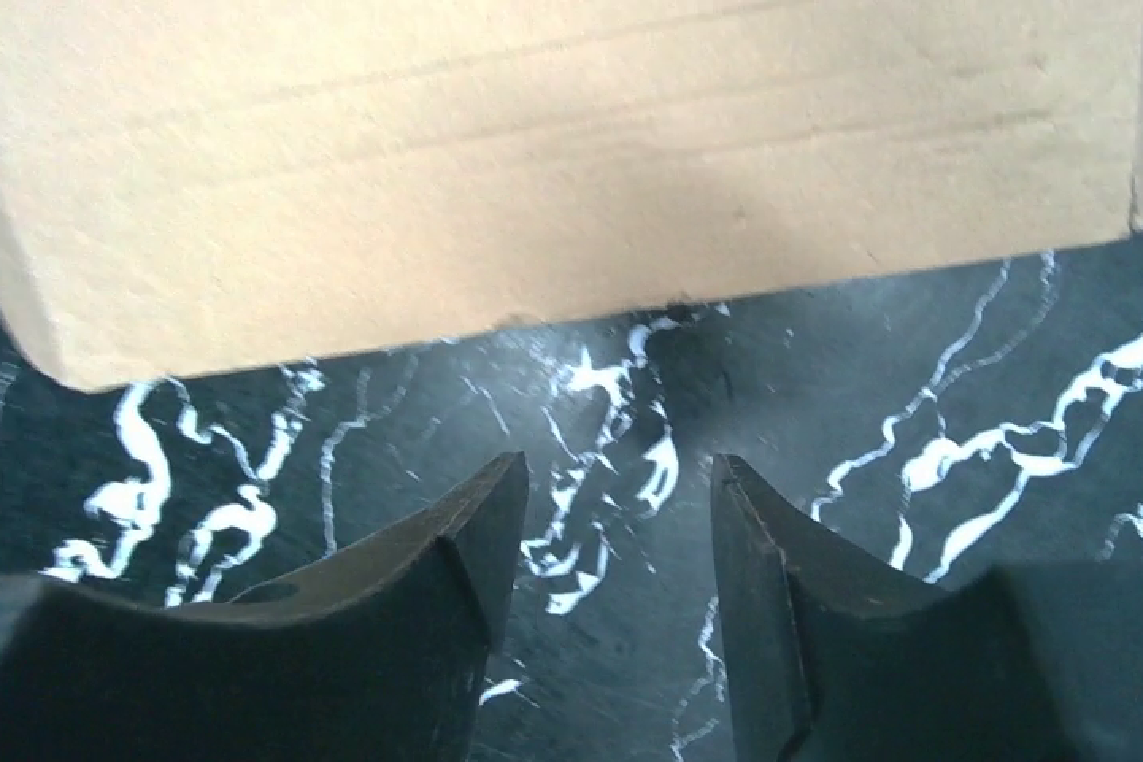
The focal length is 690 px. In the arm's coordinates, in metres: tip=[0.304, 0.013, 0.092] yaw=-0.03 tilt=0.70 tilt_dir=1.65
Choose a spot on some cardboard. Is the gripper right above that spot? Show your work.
Cardboard: at (296, 178)
Going straight down, the gripper lands at: (644, 398)
Error right in the picture ~ -0.074 m
Error up in the picture ~ 0.064 m
Picture right, in the arm's axes = (cos(yaw), sin(yaw)) = (cos(-0.03), sin(-0.03)) = (1.000, -0.030)
Picture up, in the arm's axes = (-sin(yaw), cos(yaw)) = (0.030, 1.000)
Move = error right * picture right + error up * picture up = -0.074 * (1.000, -0.030) + 0.064 * (0.030, 1.000) = (-0.072, 0.066) m
Goal = tip + move = (0.304, 0.013) + (-0.072, 0.066) = (0.232, 0.079) m
Distance to move = sqrt((-0.072)**2 + 0.066**2) = 0.098 m
Lined up (within 0.02 m)? 0.098 >= 0.02, so no
